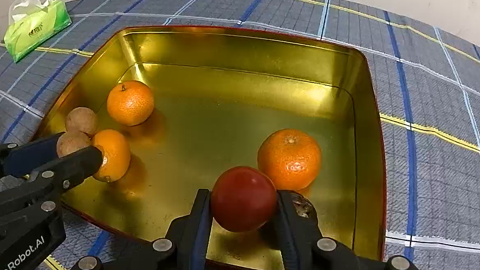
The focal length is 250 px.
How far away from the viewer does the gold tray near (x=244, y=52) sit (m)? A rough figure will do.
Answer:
0.22 meters
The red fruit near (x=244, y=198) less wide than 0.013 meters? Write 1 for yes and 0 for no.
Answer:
0
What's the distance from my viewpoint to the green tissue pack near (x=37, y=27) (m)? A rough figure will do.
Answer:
0.31 meters
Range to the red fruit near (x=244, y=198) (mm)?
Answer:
105 millimeters
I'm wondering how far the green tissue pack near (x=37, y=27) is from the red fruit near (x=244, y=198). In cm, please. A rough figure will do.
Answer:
47 centimeters
